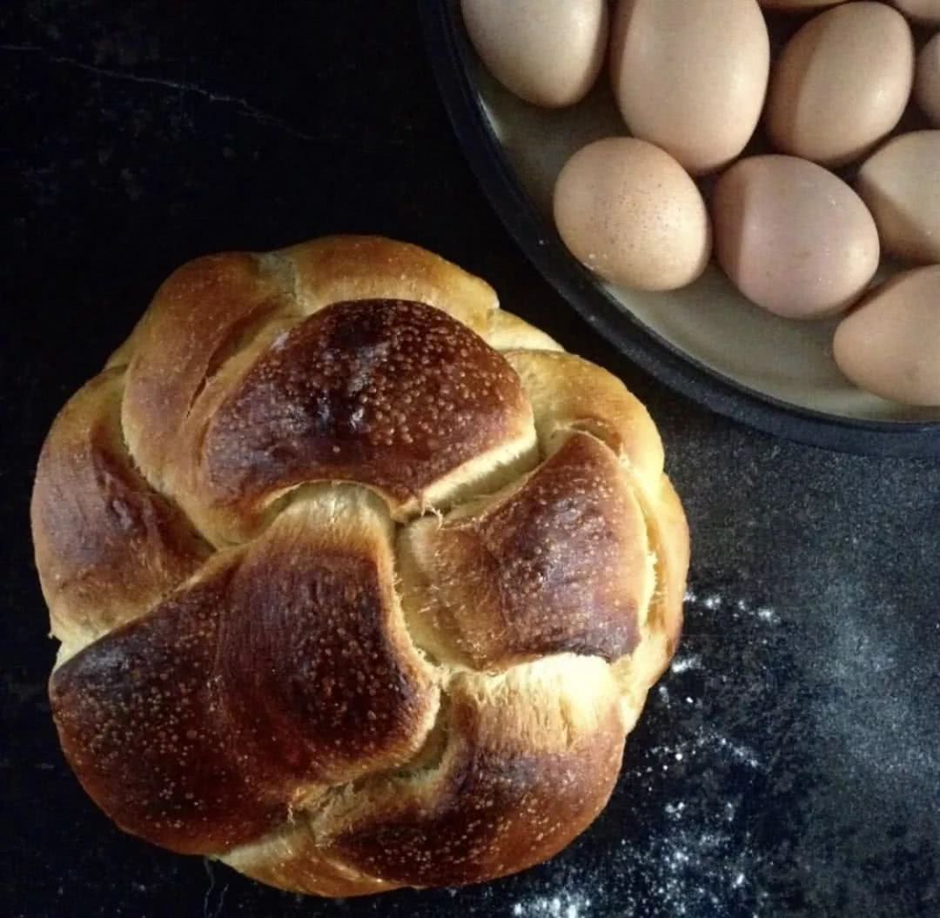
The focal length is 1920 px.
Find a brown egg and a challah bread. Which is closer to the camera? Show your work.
Brown egg: pixel (792, 237), depth ≈ 61.1 cm
Challah bread: pixel (352, 575), depth ≈ 54.1 cm
Comparison: 54.1 < 61.1
Answer: challah bread
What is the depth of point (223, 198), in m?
0.667
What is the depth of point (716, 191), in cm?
62.8
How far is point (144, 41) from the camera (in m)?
0.663
